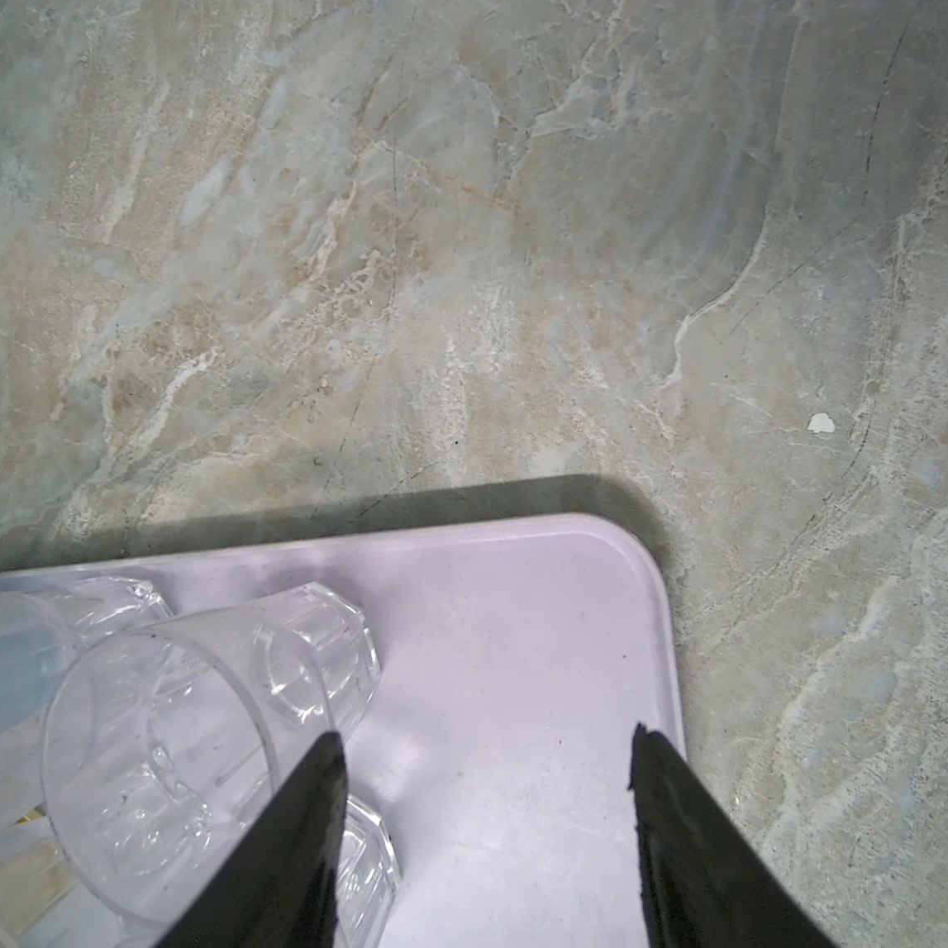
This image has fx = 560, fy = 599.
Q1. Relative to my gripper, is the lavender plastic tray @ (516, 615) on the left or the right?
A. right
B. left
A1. A

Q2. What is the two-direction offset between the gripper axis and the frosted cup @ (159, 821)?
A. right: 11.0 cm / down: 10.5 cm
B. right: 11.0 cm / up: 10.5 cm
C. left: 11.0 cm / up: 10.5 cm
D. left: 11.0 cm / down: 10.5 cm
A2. D

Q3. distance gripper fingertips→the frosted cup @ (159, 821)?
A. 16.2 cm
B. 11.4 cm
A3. A

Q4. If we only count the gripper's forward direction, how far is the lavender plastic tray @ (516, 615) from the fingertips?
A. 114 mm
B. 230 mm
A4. A

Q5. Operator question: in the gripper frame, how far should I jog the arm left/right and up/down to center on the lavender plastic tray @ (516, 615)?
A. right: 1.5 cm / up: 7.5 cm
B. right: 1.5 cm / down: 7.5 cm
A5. B

